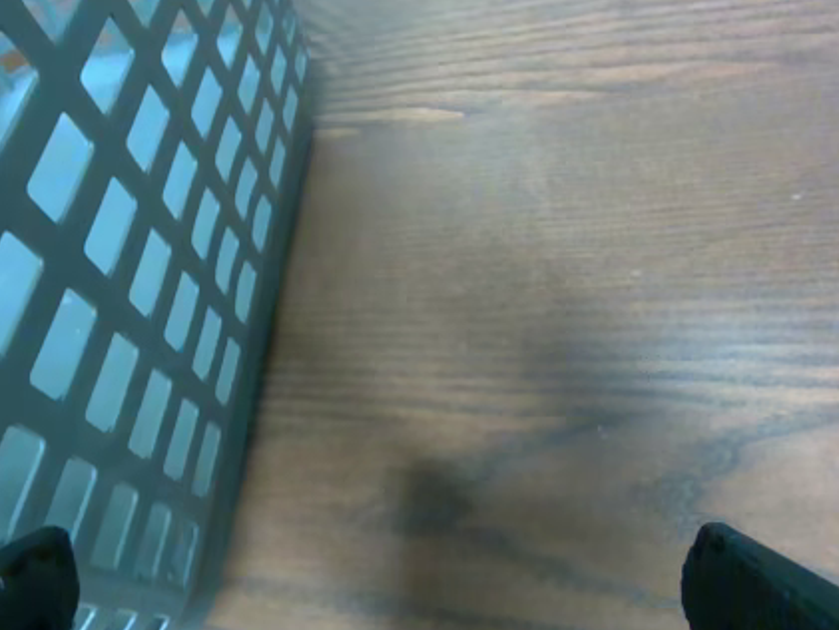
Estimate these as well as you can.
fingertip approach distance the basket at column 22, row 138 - 0.070 m
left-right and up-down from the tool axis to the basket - left: 0.075 m and up: 0.049 m
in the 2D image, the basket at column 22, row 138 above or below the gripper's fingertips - above
